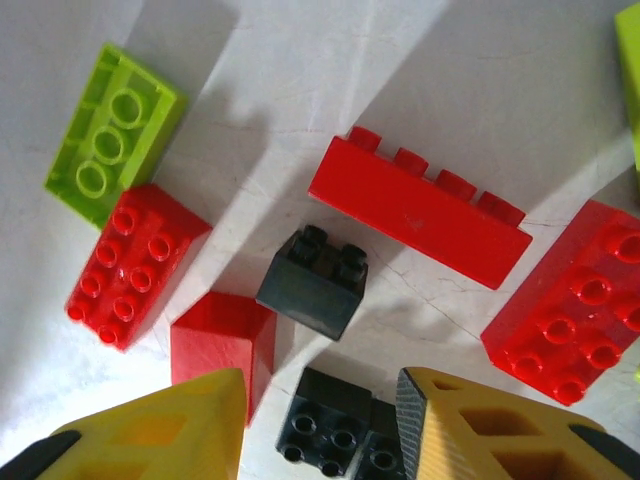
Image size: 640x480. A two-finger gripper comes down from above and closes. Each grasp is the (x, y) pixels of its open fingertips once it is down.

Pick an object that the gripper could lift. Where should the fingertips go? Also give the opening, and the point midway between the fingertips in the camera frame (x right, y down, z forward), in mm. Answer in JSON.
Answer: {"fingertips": [[50, 142], [220, 259]], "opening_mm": 84, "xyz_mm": [-72, -16, 157]}

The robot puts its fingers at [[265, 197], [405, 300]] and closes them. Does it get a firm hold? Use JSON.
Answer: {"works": true}

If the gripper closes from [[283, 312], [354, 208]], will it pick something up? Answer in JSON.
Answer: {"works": false, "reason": "blocked"}

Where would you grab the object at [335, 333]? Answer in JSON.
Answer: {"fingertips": [[290, 208], [355, 326]]}

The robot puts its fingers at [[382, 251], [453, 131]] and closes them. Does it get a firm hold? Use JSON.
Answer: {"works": true}

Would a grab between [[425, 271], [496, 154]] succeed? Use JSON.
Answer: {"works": true}

